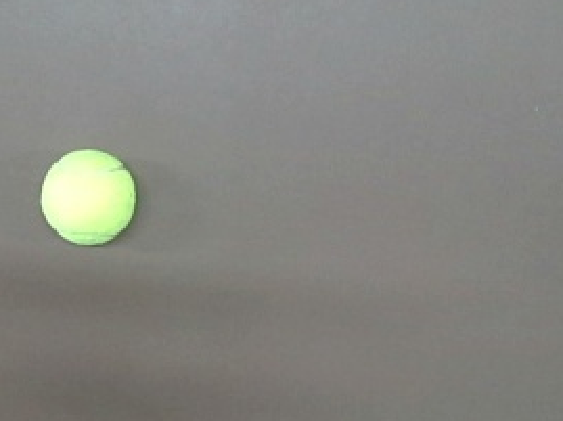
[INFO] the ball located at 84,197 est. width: 7 cm
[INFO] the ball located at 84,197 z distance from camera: 55 cm
